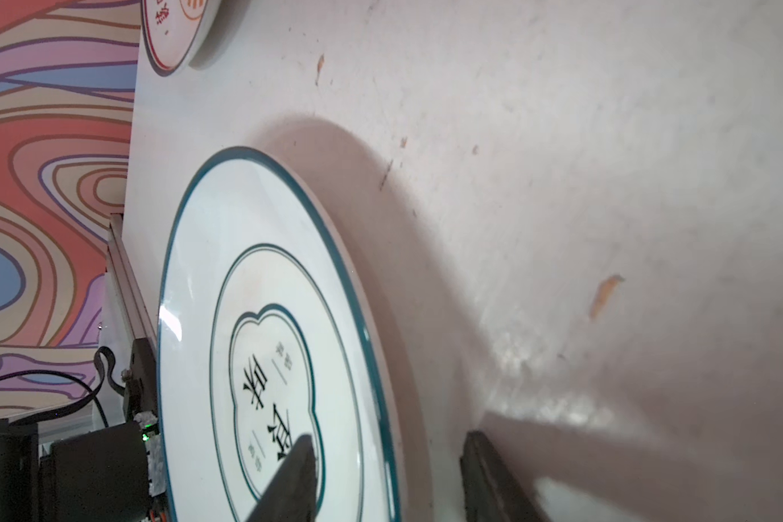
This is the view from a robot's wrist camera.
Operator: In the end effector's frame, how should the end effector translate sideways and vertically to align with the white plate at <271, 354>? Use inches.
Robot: left: 2.2 inches; down: 1.1 inches
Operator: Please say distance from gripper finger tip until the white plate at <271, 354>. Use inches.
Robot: 3.6 inches
